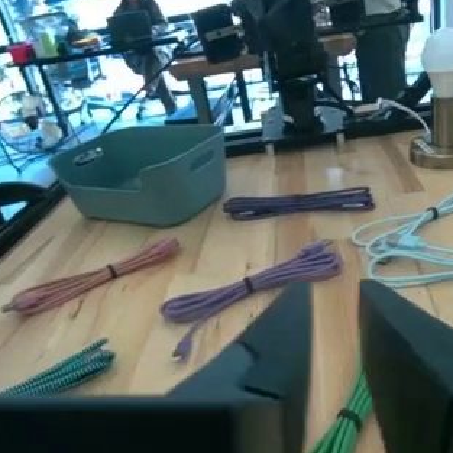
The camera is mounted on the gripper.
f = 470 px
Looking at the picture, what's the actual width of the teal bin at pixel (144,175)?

21 cm

